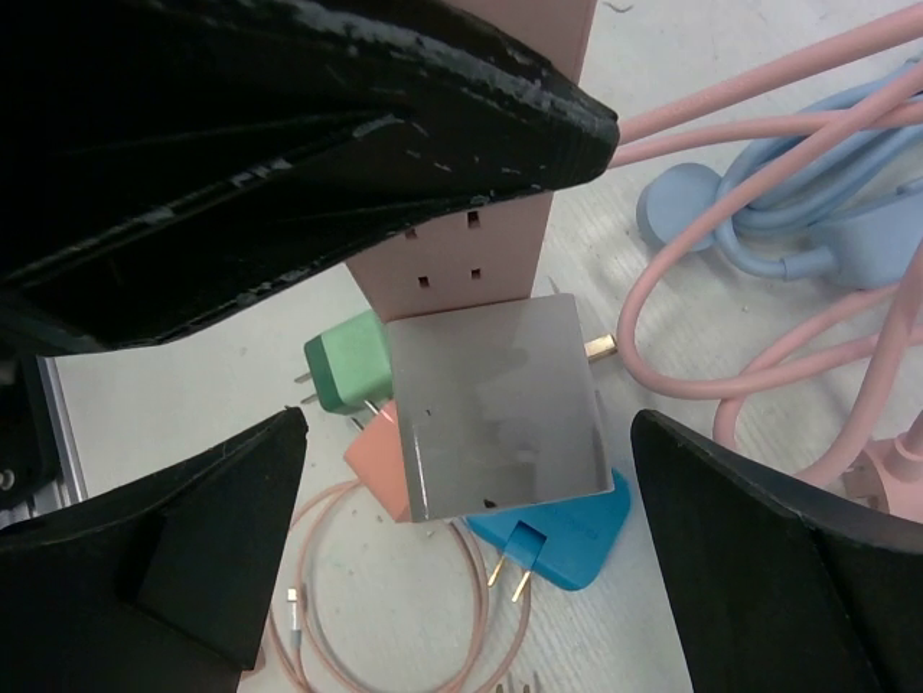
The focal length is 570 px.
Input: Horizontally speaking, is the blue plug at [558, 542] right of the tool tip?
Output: yes
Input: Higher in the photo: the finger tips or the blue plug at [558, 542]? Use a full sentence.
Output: In the photo, the finger tips appear higher than the blue plug at [558, 542].
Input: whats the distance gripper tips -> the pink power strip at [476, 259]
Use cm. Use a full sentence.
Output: The separation between the fingertips and the pink power strip at [476, 259] measures 4.8 centimeters.
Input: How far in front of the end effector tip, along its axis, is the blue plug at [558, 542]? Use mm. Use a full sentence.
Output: The forward offset of the blue plug at [558, 542] from the gripper's fingertips along the tool axis is 11 millimeters.
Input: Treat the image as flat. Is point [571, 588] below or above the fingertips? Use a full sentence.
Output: Point [571, 588] appears below the fingertips in the image.
